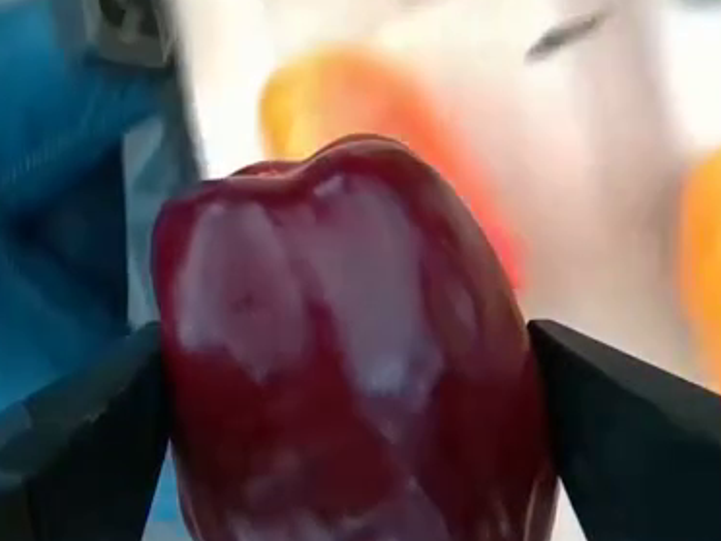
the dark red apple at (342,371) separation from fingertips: 1.1 in.
